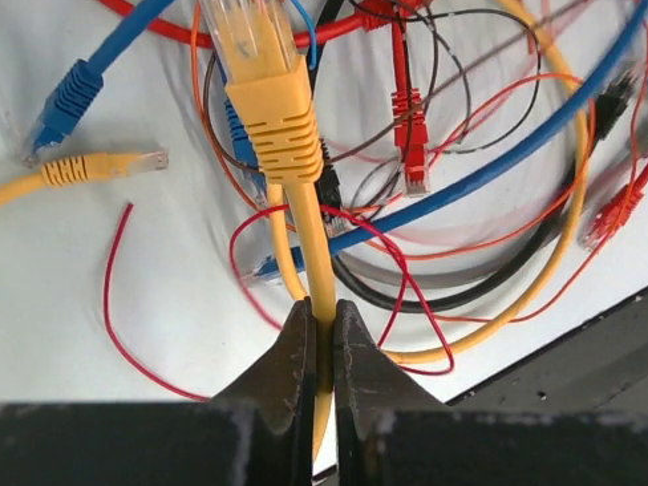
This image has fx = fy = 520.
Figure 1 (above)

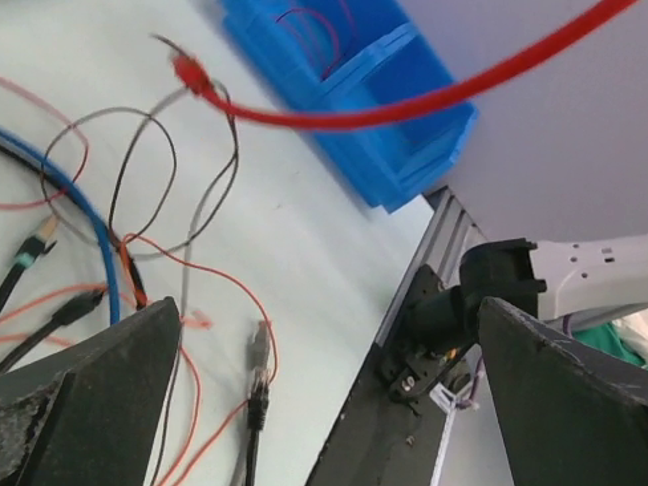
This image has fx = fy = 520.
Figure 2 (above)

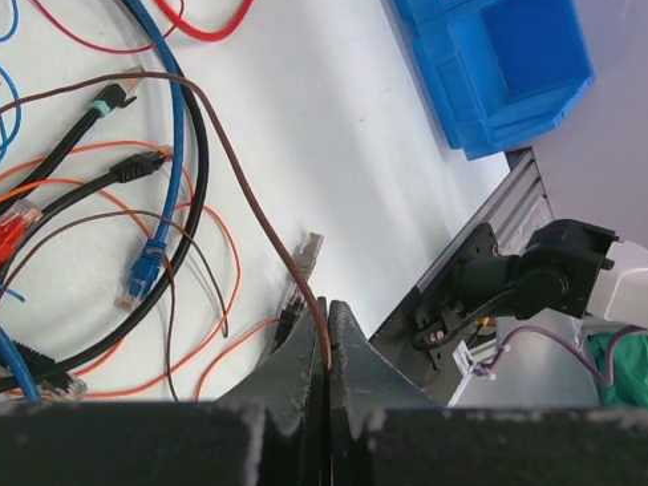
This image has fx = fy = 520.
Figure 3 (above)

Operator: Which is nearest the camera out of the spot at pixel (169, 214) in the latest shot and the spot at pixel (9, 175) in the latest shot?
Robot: The nearer one is the spot at pixel (9, 175) in the latest shot.
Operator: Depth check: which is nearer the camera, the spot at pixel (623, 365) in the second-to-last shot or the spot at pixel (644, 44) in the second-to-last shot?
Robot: Closer: the spot at pixel (623, 365) in the second-to-last shot
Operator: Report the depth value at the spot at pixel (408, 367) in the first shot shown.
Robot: Maybe 0.276 meters.
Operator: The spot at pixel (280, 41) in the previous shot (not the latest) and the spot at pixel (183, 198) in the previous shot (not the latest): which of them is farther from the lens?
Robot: Looks like the spot at pixel (280, 41) in the previous shot (not the latest).
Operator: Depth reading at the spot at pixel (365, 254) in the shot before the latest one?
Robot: Depth: 0.584 meters.
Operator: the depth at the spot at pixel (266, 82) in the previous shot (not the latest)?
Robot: 0.597 meters from the camera.
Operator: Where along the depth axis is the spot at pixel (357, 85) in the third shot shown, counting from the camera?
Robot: I'd say 0.482 meters.
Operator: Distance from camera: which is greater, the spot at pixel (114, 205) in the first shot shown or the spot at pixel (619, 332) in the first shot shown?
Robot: The more distant is the spot at pixel (619, 332) in the first shot shown.
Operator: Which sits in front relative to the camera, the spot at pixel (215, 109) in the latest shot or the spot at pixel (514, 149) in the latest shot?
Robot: The spot at pixel (215, 109) in the latest shot is closest.
